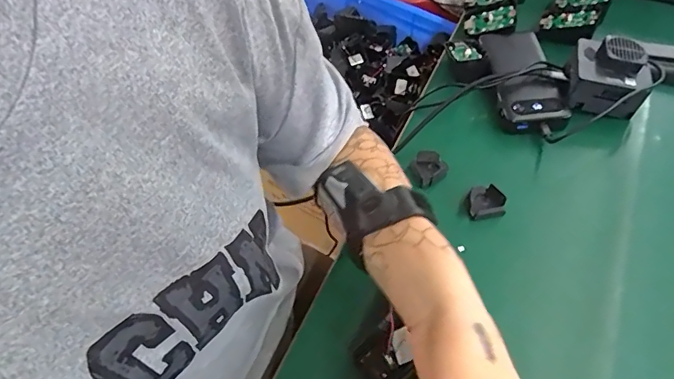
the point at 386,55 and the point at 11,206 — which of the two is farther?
the point at 386,55

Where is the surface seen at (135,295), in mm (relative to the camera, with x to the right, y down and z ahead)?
(-103, 54, 232)

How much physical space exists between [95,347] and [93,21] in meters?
0.155

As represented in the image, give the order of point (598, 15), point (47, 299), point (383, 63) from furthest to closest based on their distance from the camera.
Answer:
point (383, 63) > point (598, 15) > point (47, 299)

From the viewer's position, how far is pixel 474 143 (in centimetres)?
52.4

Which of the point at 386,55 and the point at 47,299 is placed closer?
the point at 47,299

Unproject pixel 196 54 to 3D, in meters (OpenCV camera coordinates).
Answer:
(-0.074, -0.071, 0.239)

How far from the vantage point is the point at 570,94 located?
0.519 meters

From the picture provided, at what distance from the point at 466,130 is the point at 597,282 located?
0.211 m

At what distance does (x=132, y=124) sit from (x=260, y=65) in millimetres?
104

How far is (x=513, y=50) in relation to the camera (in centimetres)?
57.2

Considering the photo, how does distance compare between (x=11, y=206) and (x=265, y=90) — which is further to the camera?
(x=265, y=90)

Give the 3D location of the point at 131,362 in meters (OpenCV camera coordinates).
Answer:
(-0.111, 0.094, 0.246)

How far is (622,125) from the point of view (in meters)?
0.519

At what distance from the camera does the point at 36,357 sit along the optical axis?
205mm

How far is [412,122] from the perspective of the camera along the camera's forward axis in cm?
55.6

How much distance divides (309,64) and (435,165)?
228mm

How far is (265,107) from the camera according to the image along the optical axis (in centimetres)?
31.5

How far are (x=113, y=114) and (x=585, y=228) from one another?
0.435 meters

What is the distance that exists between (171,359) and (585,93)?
0.491 metres

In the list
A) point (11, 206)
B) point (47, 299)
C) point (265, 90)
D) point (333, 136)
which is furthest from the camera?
point (333, 136)

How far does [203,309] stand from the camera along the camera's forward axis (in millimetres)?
269

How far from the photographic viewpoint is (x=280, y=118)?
1.094 feet
